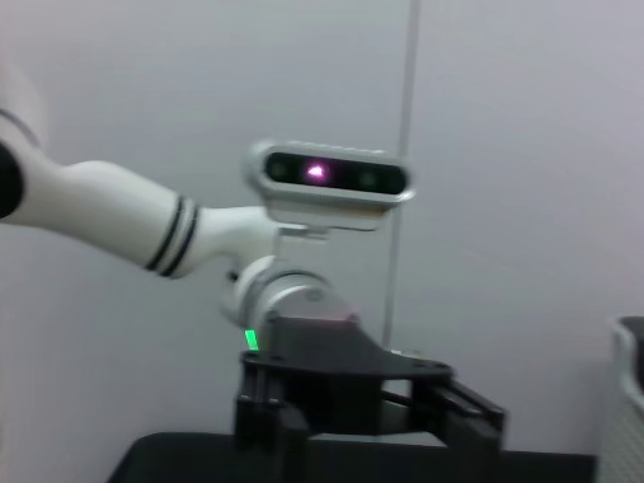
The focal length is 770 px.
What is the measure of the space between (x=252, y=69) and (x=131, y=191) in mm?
291

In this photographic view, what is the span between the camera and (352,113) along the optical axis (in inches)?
29.00

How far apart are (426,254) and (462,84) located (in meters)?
0.166

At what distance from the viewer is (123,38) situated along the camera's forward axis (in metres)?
0.709

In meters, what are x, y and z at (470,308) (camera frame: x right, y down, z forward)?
(0.149, 0.067, 0.776)

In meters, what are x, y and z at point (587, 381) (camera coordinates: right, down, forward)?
(0.273, 0.145, 0.799)

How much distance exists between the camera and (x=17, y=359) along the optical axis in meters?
0.748

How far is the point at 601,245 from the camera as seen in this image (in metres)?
0.778

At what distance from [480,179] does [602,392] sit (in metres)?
0.258

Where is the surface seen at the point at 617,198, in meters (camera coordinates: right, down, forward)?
(0.292, -0.042, 0.773)

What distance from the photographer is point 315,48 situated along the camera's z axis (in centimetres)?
72.4

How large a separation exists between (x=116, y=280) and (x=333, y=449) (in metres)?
0.269

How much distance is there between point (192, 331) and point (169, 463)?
0.432 feet

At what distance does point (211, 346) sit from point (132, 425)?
114 millimetres

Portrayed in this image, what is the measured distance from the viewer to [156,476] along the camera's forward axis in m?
0.665

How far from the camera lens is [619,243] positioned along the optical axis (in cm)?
78.0

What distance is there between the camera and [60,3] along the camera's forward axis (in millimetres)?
699

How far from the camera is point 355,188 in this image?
0.436m
